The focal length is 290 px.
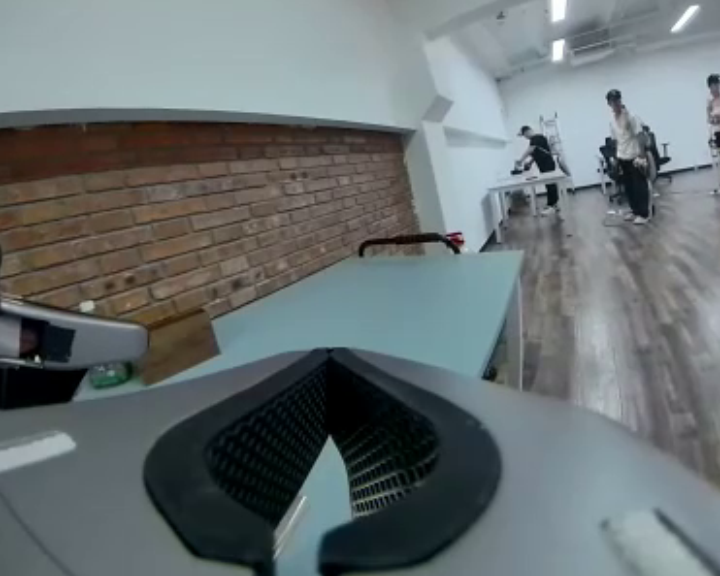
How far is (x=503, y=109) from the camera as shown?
475.9 cm

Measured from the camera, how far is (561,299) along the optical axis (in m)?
1.986

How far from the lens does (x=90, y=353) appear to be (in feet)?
0.411

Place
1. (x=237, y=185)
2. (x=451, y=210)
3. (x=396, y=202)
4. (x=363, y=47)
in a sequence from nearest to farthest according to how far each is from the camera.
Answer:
1. (x=237, y=185)
2. (x=363, y=47)
3. (x=396, y=202)
4. (x=451, y=210)

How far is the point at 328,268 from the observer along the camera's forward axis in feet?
4.291

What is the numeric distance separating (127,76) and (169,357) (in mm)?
720

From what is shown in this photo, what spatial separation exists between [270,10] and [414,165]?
4.560 feet

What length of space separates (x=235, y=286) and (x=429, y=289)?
0.637 meters

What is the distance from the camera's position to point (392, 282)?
978 millimetres

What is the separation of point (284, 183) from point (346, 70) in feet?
2.341

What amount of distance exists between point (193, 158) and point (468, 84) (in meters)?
3.731

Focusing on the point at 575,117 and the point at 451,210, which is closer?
the point at 451,210

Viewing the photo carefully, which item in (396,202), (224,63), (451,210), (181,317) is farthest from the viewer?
(451,210)

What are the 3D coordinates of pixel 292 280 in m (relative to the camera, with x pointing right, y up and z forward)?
(-0.273, 0.026, 1.174)

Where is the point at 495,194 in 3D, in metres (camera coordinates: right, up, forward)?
(1.983, 1.251, 3.906)

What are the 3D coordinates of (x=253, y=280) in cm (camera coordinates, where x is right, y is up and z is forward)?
(-38.3, 1.8, 102.6)

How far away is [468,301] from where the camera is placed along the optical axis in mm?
722

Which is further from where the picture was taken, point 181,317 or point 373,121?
point 373,121

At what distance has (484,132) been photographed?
339.1 centimetres

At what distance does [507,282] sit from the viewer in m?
0.765

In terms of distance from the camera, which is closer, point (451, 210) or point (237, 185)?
point (237, 185)

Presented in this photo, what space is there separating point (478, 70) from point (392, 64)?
3258mm

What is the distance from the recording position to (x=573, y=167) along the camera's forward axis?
469.6cm
